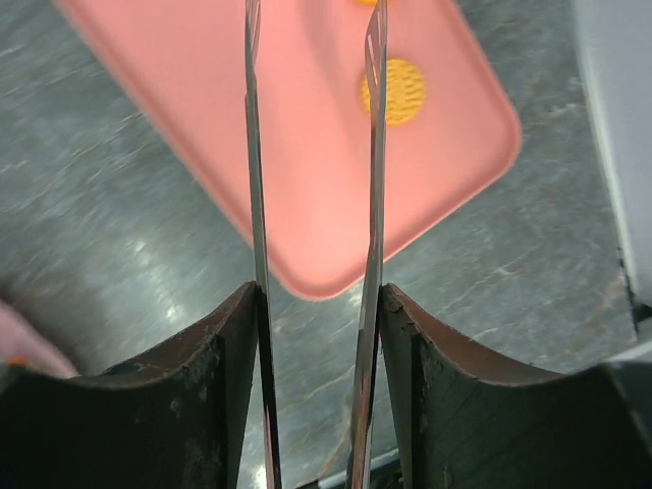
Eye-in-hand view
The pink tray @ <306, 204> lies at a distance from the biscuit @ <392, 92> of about 4.1 in.
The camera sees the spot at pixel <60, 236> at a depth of 11.6 in.
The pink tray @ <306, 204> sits 12.2 in from the camera.
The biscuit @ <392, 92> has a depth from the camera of 11.4 in.
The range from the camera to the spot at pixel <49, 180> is 11.3 in.
